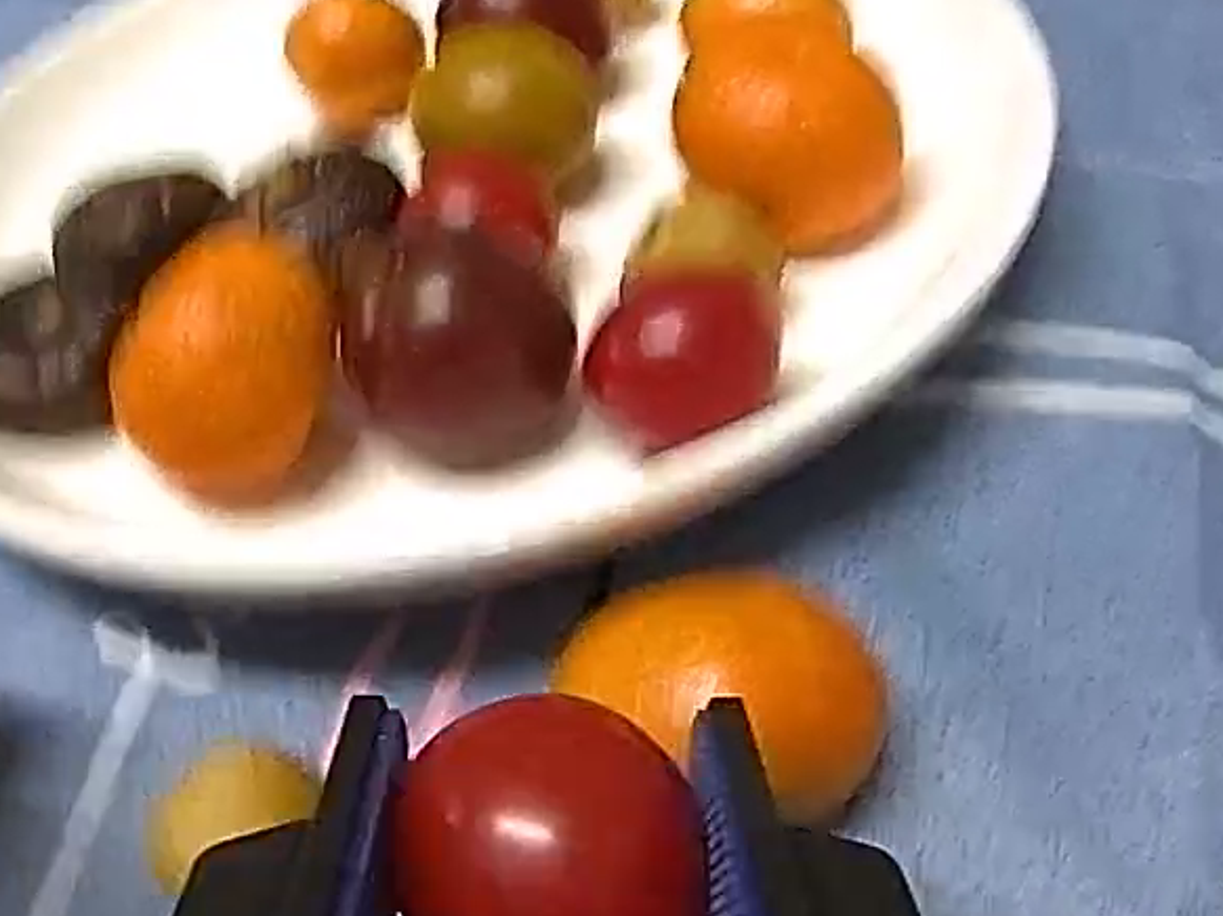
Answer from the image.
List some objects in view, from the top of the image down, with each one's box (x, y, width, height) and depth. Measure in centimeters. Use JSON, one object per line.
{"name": "orange fruit", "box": [670, 27, 234, 229], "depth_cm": 22.7}
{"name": "orange fruit", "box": [109, 221, 225, 283], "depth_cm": 20.0}
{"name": "orange fruit", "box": [551, 569, 338, 257], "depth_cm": 15.0}
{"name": "small yellow-green fruit", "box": [145, 742, 177, 155], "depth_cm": 16.6}

